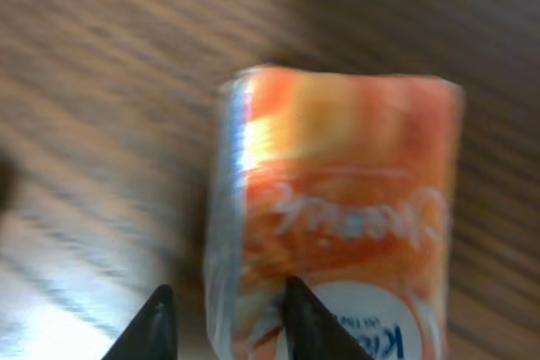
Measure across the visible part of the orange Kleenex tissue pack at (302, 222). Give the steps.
Actual size ≈ 6.0 cm
Edge pixels: (208, 216), (449, 232)
Size in pixels = sqrt((449 - 208)^2 + (232 - 216)^2) = 242 px
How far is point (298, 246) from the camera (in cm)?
8.2
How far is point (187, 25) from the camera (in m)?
0.114
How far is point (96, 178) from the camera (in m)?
0.111
